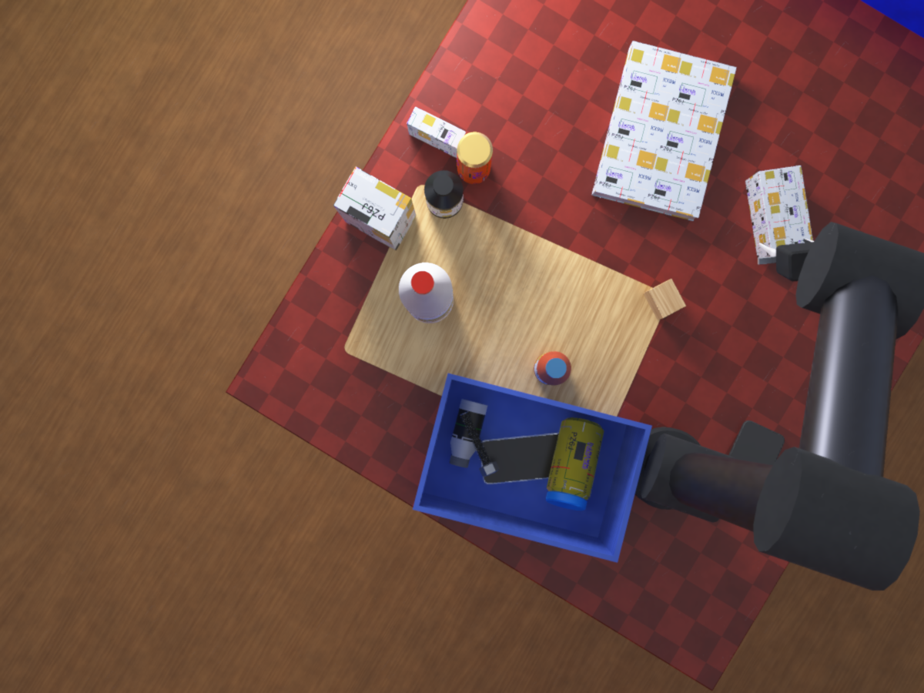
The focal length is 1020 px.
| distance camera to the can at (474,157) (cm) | 150 |
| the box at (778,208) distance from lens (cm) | 156 |
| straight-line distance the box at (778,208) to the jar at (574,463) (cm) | 50 |
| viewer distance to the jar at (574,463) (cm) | 153 |
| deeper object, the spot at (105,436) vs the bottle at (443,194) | spot at (105,436) |
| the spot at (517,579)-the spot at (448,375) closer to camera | spot at (448,375) |
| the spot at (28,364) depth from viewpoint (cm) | 245 |
